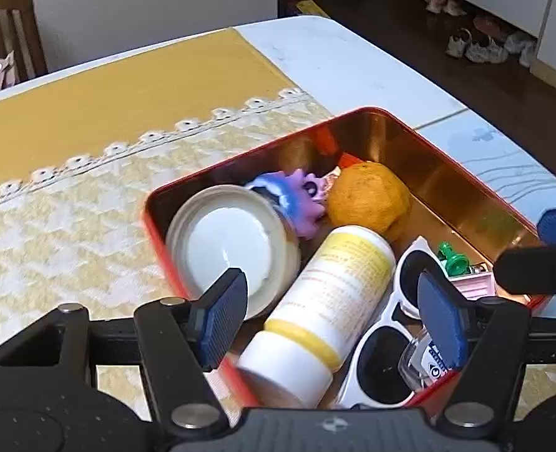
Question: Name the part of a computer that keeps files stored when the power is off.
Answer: The storage drive, such as an SSD or hard disk

Question: How far from the camera would you say the red tin box at <278, 147> is in millimeters? Leave out the unit.
Answer: 303

Question: How far off is the purple toy at <292, 195> from whoever took this picture in millimeters? Leave out the unit.
Answer: 277

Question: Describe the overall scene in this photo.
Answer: An open red container holding a mix of small items sits on a table partly covered by a patterned cloth. Inside are a round white-lidded container, a yellow and white cylinder, an orange-brown ball-like object, a purple toy and a few other things. Black gripper parts show along the bottom, and some shoes are on the floor in the background.

Question: If I drew a straight line from the purple toy at <292, 195> to the point at <225, 144>, how long would it be in millimeters? Leave out the unit.
Answer: 138

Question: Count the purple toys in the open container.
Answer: One

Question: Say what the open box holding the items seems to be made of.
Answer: Shiny metal

